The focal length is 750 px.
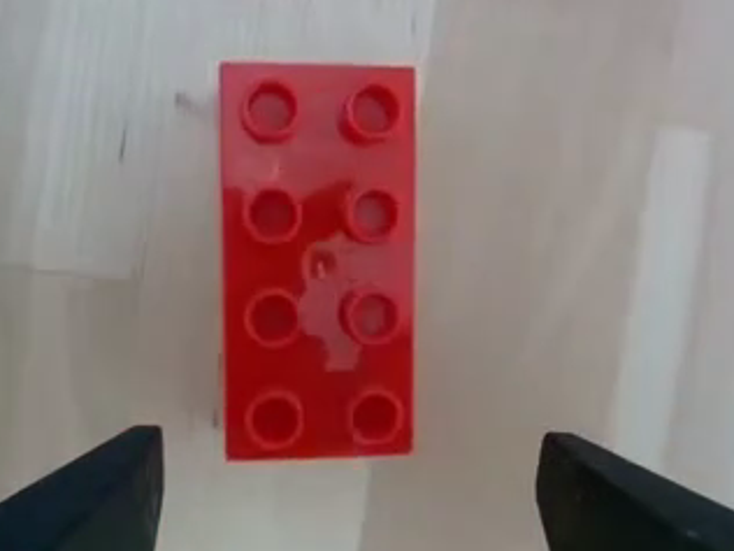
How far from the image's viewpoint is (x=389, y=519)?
0.471 feet

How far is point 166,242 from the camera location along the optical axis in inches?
5.30

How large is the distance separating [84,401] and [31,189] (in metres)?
0.04

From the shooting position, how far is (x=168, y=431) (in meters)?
0.14

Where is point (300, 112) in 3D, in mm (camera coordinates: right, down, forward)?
(-11, -25, 118)

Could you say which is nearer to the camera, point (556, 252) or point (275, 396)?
point (275, 396)

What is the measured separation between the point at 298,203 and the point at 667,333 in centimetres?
8.2

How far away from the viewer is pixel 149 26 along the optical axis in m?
0.13

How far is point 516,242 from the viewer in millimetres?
148

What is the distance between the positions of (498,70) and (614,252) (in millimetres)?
41

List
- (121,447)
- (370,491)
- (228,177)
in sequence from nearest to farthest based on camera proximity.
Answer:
(121,447), (228,177), (370,491)

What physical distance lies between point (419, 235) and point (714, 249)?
6.0cm

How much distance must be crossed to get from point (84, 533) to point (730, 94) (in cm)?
14.3

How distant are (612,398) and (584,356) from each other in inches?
0.41

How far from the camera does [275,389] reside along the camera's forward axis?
119mm

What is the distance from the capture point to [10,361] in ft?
0.42

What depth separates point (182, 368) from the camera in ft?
0.44

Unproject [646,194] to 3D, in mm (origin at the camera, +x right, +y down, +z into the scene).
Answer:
(53, -15, 153)

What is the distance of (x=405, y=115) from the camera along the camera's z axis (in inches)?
4.89

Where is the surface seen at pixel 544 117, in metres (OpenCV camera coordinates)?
(0.033, -0.029, 0.149)

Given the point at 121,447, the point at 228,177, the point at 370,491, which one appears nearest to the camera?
the point at 121,447

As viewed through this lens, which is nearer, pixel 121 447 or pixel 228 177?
pixel 121 447
